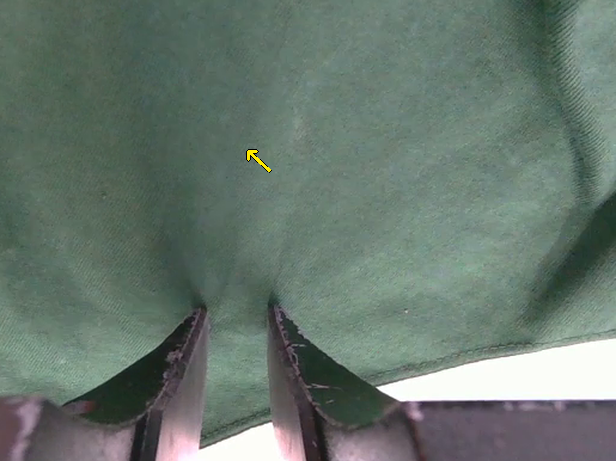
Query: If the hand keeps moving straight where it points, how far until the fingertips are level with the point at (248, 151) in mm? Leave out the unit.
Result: 16
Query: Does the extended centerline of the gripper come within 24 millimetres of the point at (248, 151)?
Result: No.
